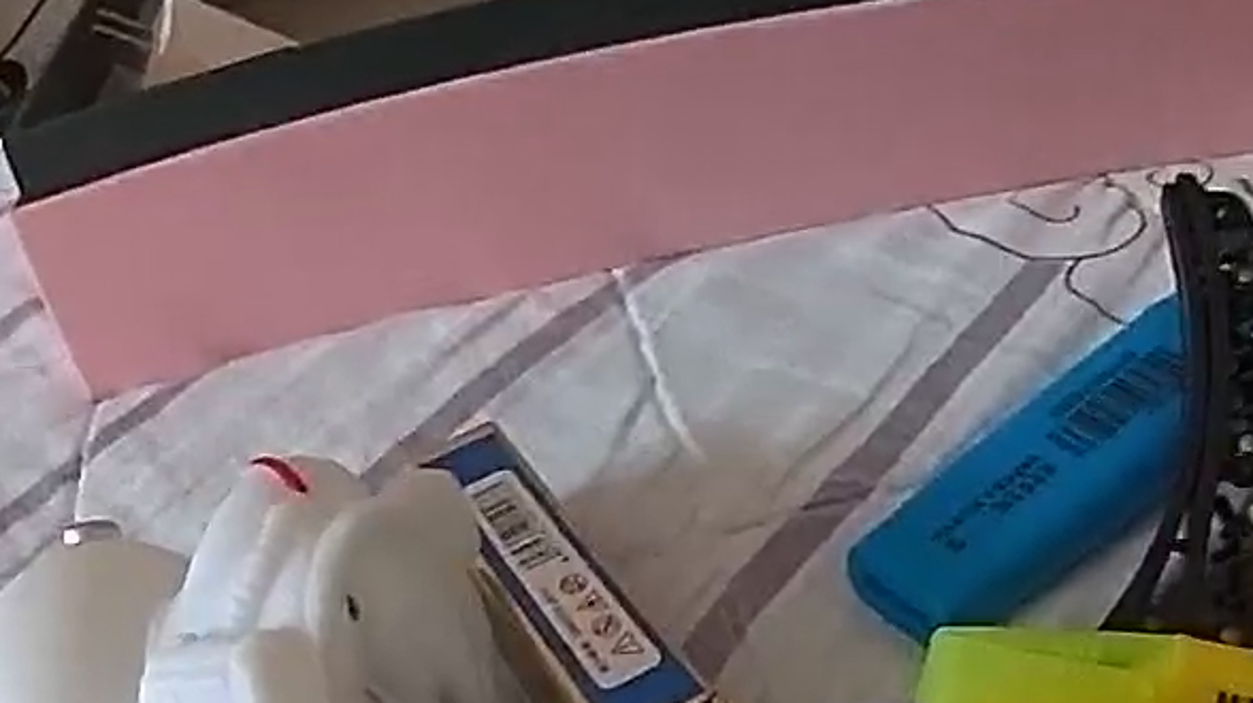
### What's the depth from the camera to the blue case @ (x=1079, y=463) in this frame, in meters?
0.187 meters, roughly.

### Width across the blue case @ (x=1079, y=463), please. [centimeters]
2.4 centimeters or so.

